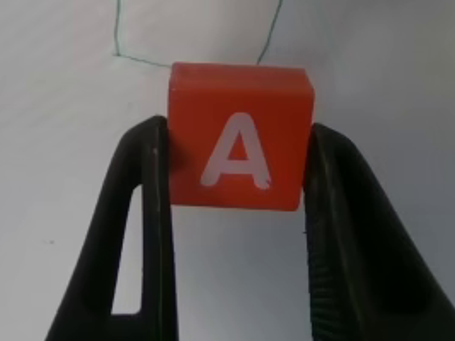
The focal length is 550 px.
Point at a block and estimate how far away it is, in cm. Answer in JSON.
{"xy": [239, 115], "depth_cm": 11.4}
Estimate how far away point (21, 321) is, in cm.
20.0
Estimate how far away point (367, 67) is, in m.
0.15
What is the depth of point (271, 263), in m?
0.18
